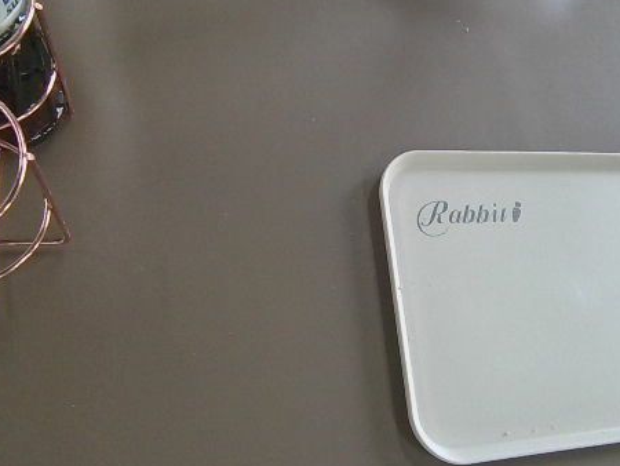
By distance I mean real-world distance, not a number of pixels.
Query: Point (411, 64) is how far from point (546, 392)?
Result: About 26.9 cm.
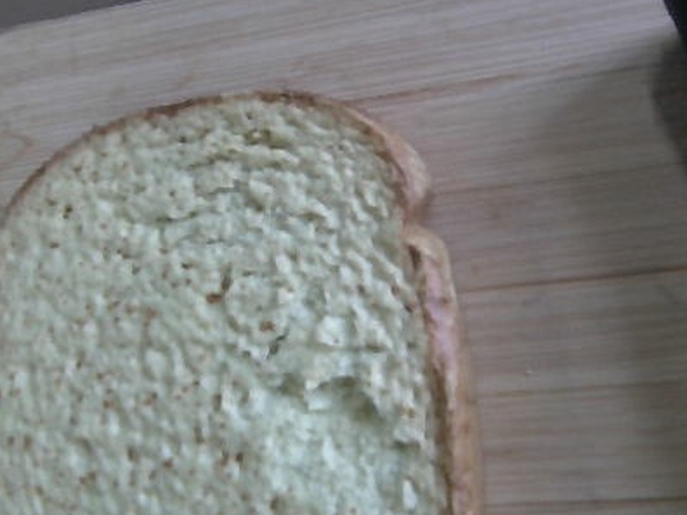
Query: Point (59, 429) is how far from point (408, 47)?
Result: About 11.8 cm.
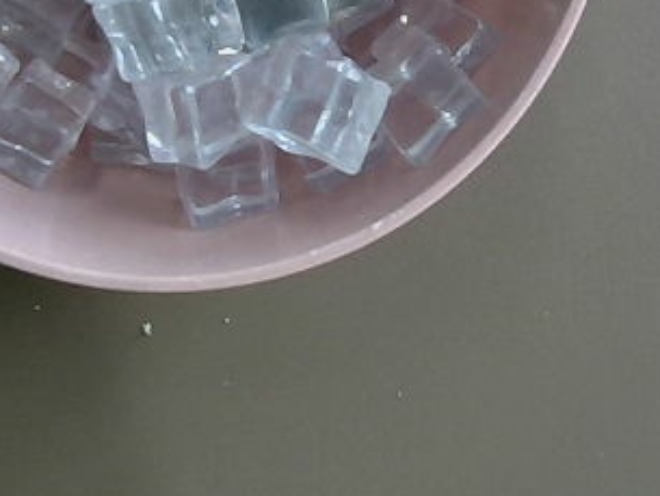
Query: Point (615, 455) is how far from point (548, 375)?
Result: About 3.6 cm.
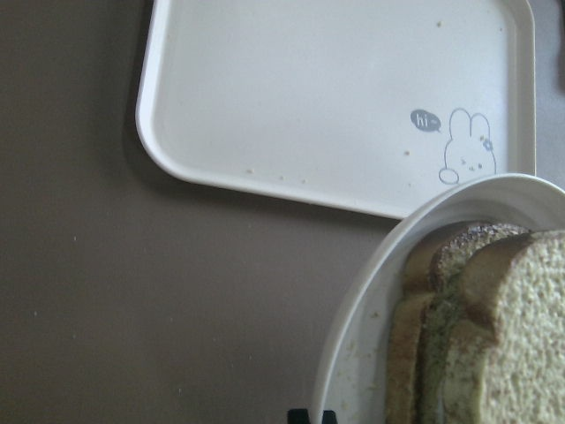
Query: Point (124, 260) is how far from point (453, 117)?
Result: About 26.2 cm.
